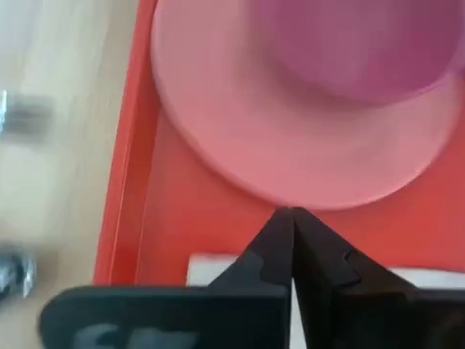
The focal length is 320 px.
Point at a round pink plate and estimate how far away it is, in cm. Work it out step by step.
Location: (321, 153)
Endpoints: (153, 61), (429, 163)
Size in the image = sqrt((429 - 153)^2 + (163 - 61)^2) = 294 px
Actual size: about 22.0 cm
Depth = focal length * actual size / size in the image = 320 * 22.0 / 294 = 23.9 cm
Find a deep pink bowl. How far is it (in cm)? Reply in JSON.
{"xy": [372, 48], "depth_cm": 23.9}
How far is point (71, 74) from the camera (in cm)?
22.2
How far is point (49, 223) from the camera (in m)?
0.203
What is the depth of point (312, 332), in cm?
7.5
